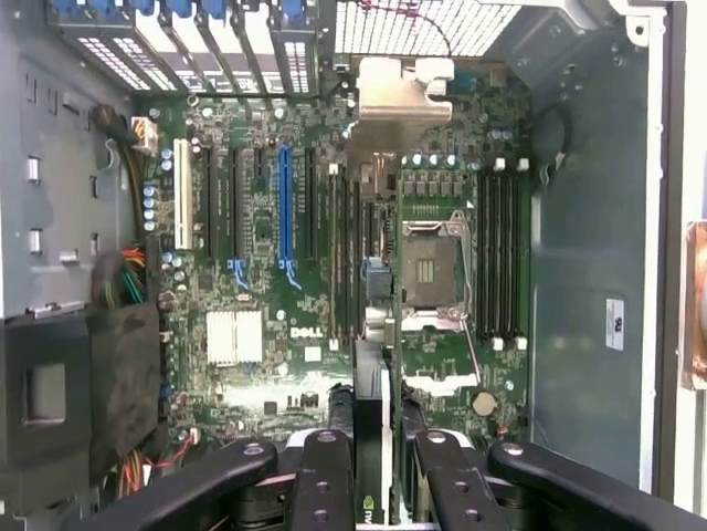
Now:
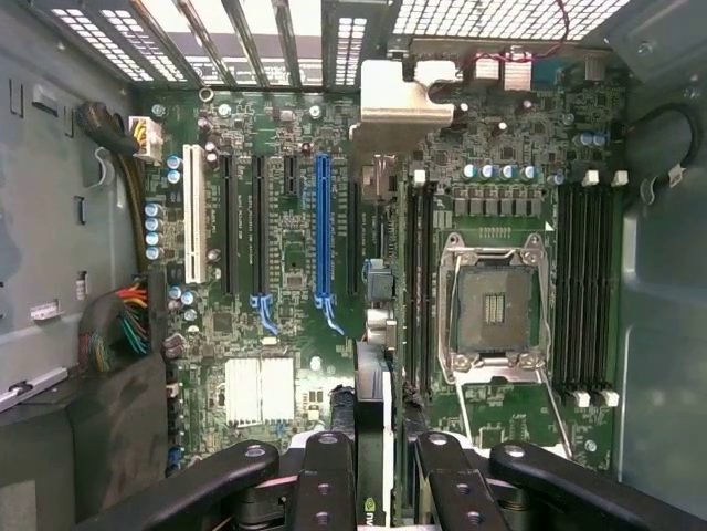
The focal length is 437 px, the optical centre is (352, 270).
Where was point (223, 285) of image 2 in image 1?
[206, 251]
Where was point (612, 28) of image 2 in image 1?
[501, 46]
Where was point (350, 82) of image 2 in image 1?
[305, 90]
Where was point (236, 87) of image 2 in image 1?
[216, 95]
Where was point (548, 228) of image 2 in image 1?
[469, 206]
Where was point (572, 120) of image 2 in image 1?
[487, 118]
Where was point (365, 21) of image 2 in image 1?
[304, 45]
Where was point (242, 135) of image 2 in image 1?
[221, 132]
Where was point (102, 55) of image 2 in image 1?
[111, 70]
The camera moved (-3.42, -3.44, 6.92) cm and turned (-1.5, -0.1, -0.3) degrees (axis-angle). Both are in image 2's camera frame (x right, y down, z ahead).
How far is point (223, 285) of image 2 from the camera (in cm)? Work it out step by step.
In image 1: (206, 251)
Lens distortion: small
With the camera's turn undone = (206, 251) rotated by (1.5, 0.1, 0.3) degrees = (207, 239)
Shift in y = 239 - 285 = -46 px
Pixels from centre = 239 - 270 = -31 px
Depth = (focal length × move down - pixels from centre × move ahead) / shift = (437 × (-3.44) - (-31) × 6.92) / (-46) = (-1503.28 - (-214.52)) / (-46) = -1288.76 / (-46) = 28.0 cm
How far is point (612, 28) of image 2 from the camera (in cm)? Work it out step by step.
In image 1: (501, 46)
Lens distortion: small
With the camera's turn undone = (501, 46) rotated by (1.5, 0.1, 0.3) degrees = (505, 32)
Shift in x = 505 - 612 = -107 px
Pixels from centre = 505 - 352 = 153 px
Depth = (focal length × move right - pixels from centre × move ahead) / shift = (437 × (-3.42) - 153 × 6.92) / (-107) = (-1494.54 - 1058.76) / (-107) = -2553.3 / (-107) = 23.9 cm
